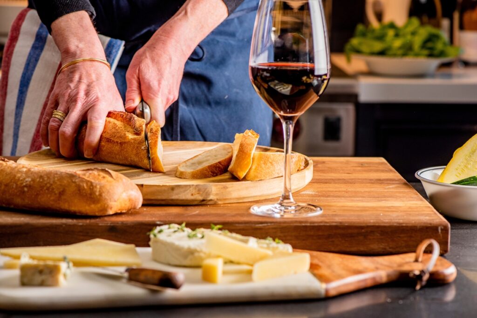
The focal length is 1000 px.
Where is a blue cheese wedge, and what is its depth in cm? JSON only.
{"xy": [194, 245], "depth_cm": 93.6}
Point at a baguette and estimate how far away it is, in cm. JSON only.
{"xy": [126, 142], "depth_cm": 126.4}
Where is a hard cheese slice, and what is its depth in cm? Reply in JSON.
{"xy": [234, 249], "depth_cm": 91.9}
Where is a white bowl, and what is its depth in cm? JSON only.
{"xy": [402, 64], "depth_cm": 227.7}
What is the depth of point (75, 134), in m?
1.30
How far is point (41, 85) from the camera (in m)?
1.72
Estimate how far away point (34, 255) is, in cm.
93.1
